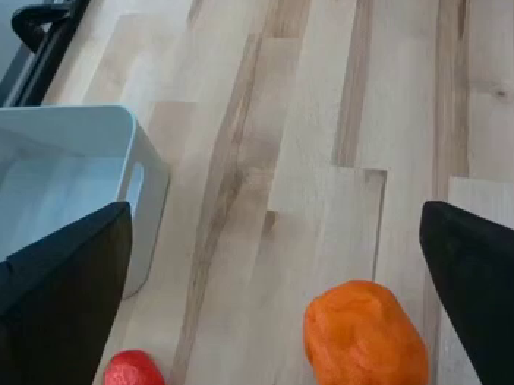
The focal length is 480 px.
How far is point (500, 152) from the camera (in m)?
0.34
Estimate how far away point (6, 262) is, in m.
0.07
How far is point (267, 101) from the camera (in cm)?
42.4
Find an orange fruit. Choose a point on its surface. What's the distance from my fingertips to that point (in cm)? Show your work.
Where the fingertips would meet: at (279, 219), depth ≈ 11.0 cm
Orange fruit: at (363, 337), depth ≈ 25.6 cm
Ahead = object depth - fingertip depth = 25.6 - 11.0 = 14.6 cm
Right of the fingertips ≈ 5.9 cm
Down from the fingertips ≈ 9.0 cm
Straight-line distance = sqrt(ahead^2 + right^2 + down^2) = sqrt(14.6^2 + 5.9^2 + 9.0^2) = 18.1 cm
